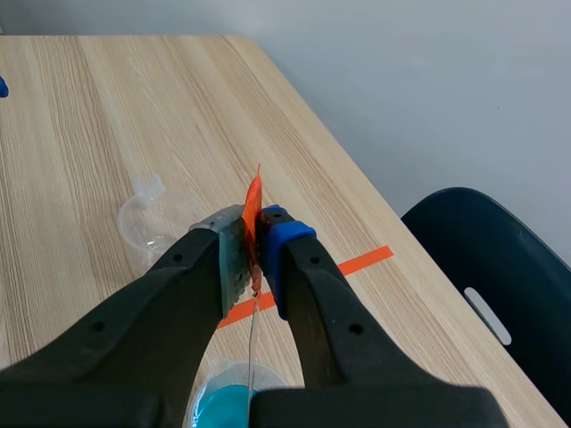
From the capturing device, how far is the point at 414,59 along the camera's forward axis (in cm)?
86.6

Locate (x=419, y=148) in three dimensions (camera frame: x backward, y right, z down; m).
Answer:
(-1.061, 0.392, -0.195)

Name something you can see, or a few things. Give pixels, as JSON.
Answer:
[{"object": "sheet", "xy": [252, 334]}]

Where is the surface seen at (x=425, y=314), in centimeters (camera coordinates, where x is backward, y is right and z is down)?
(-51.0, 19.7, 15.0)

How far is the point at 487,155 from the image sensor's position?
1.044 metres

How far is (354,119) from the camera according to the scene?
1016 mm

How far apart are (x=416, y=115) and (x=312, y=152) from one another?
46.7 centimetres

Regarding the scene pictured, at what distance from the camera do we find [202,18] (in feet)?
2.785

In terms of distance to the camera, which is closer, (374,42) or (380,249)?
(380,249)

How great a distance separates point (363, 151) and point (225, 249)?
3.401 feet

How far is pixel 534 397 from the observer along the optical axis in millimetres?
474

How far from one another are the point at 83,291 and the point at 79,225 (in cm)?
9.6

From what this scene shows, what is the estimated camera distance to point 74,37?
0.694 metres

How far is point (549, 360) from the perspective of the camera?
52.0 cm

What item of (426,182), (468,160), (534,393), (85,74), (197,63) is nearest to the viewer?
(534,393)

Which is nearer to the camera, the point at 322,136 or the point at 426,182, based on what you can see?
the point at 322,136

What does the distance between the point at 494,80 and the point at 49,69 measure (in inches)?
38.86

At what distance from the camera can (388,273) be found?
539mm
